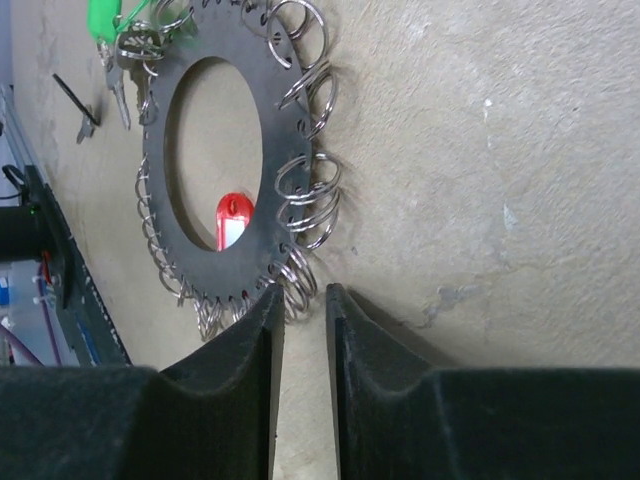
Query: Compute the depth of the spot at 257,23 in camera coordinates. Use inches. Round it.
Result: 6 in or so.
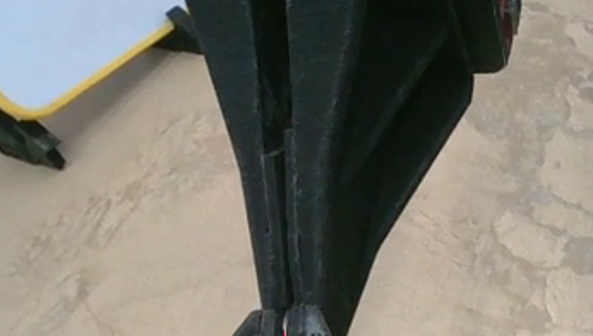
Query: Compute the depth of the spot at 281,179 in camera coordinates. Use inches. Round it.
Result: 6 in or so.
